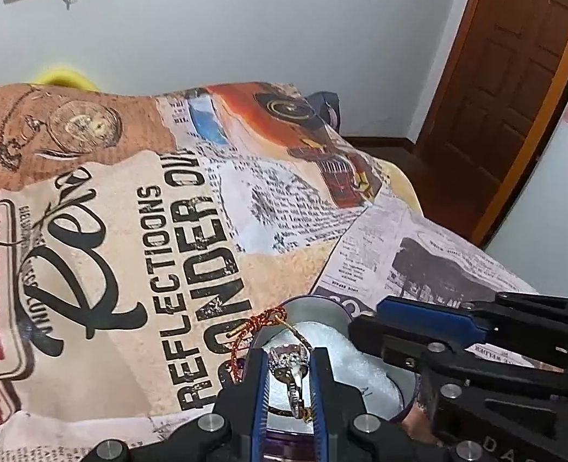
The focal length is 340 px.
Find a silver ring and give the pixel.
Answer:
(291,365)

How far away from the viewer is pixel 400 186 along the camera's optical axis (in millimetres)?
560

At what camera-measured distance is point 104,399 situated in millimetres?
152

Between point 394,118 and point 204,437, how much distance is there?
2244 mm

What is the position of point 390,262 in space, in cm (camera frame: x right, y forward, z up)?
(9.7, 29.4, -2.7)

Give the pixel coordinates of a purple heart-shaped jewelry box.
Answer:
[391,387]

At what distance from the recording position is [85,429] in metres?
0.13

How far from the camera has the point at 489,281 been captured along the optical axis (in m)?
0.30

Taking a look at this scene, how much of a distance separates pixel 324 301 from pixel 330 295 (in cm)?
5.1

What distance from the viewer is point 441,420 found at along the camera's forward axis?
83mm

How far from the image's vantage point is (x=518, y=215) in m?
1.04

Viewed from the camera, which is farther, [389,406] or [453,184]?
[453,184]

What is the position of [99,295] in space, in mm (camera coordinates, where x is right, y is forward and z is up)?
(-136, 214, -43)

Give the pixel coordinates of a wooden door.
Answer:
(508, 61)

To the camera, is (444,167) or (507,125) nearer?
(507,125)

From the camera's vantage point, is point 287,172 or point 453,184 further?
point 453,184

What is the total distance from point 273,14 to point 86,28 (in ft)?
2.52

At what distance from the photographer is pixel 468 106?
5.574 feet

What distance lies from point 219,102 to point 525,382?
708 millimetres

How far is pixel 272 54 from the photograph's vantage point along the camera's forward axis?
138.2 cm
